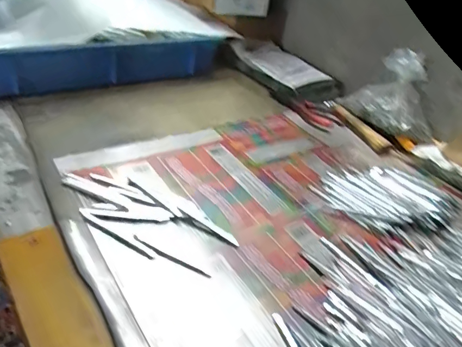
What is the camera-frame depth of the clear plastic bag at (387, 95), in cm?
66.9
